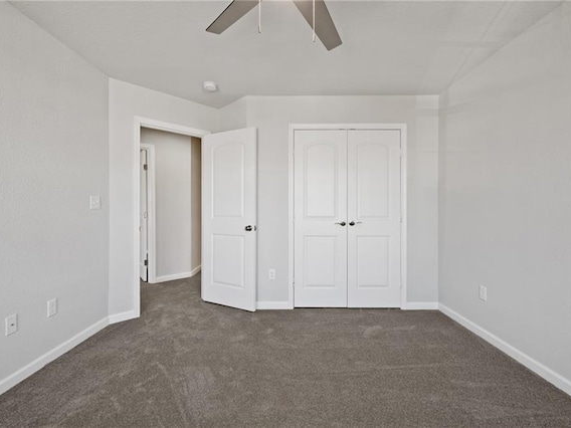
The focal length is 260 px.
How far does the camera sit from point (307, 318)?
264cm

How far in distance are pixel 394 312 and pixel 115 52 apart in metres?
3.53

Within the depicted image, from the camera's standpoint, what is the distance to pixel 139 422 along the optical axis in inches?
53.1

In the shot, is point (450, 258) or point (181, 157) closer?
point (450, 258)

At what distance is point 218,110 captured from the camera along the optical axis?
3.25m

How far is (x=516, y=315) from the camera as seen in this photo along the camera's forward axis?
6.37ft

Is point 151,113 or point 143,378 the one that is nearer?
point 143,378

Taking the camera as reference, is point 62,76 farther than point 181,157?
No

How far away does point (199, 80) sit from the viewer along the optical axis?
2.54 metres

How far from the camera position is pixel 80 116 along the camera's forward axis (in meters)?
2.19

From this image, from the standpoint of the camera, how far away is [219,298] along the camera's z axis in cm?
298

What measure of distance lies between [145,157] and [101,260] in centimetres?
186

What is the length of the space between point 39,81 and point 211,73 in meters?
1.26

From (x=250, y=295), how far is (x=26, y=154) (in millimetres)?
2151

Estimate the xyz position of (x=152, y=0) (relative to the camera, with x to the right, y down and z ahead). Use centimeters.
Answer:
(-81, -131, 159)

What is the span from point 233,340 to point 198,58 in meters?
2.38

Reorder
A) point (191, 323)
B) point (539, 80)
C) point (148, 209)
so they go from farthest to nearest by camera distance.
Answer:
point (148, 209) > point (191, 323) > point (539, 80)

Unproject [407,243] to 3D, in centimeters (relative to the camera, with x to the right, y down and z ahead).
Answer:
(136, 33, 289)

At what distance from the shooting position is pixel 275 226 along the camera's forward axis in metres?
2.94

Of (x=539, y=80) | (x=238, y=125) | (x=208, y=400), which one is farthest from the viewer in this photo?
(x=238, y=125)

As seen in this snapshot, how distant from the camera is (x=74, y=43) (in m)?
2.00

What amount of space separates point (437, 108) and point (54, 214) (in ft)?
12.2

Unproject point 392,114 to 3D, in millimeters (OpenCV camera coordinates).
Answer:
(1194, -1116, 2895)
